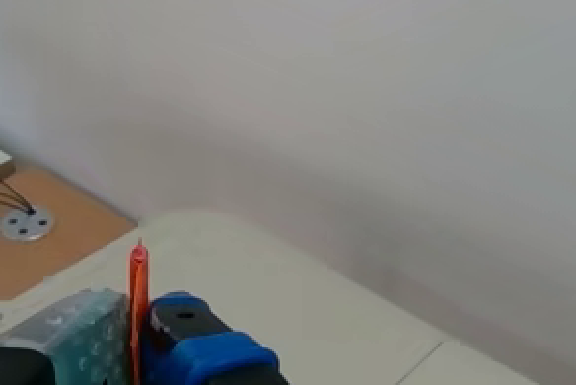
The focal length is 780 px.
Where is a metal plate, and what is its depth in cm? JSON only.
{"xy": [18, 228], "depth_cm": 106.2}
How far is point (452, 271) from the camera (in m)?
0.736
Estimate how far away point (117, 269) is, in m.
0.652
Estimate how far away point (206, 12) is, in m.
0.782
